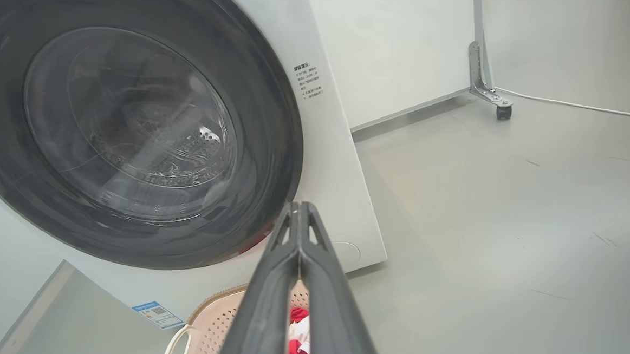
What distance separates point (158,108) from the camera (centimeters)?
43.0 centimeters
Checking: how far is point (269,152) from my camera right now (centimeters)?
41.9 centimeters
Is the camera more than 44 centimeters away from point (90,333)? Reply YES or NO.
YES
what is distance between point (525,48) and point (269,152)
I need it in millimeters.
1612 millimeters
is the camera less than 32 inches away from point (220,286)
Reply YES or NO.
YES
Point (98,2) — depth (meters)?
0.312 meters
